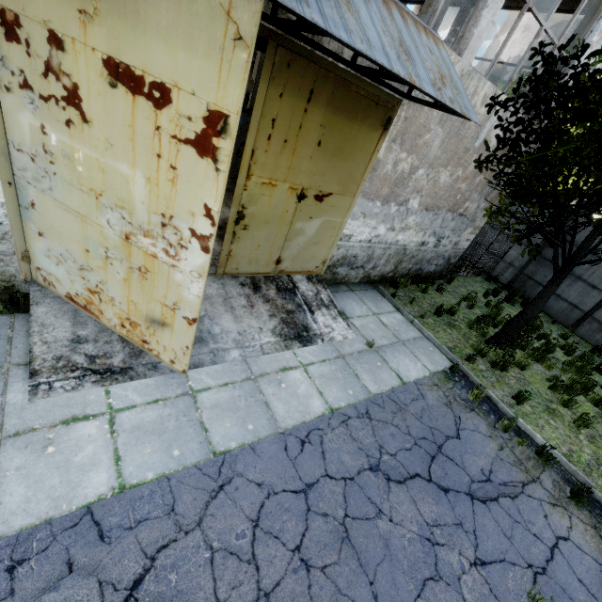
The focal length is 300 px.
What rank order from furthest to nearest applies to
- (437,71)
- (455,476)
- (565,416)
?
(565,416) > (455,476) > (437,71)

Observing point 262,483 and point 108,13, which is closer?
point 108,13

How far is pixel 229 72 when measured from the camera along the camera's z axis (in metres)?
2.21

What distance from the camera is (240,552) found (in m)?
3.12

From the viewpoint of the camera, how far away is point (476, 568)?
3.80 metres

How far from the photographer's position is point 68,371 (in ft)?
12.9

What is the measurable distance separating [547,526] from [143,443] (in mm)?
6058

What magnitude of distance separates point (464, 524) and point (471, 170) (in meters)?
8.08

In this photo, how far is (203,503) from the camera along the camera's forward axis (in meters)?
3.35

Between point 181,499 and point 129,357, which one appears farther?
point 129,357

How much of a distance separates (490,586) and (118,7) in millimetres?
6993

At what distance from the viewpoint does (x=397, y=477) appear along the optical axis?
442cm

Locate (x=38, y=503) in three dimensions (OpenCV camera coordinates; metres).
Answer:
(-2.53, 1.95, 2.89)

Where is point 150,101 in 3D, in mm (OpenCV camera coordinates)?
(-1263, -1682, 2533)

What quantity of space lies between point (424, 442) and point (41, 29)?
694 centimetres

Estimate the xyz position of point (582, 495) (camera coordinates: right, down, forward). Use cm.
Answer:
(474, 327, 507)

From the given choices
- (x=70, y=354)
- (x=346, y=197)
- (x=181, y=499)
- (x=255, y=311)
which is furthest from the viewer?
(x=346, y=197)

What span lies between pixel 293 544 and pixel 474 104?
871cm

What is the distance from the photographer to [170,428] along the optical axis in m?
3.86

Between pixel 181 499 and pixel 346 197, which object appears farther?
pixel 346 197

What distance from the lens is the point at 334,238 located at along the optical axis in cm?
714

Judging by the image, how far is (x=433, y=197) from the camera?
8062mm

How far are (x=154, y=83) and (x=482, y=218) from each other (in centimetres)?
1070
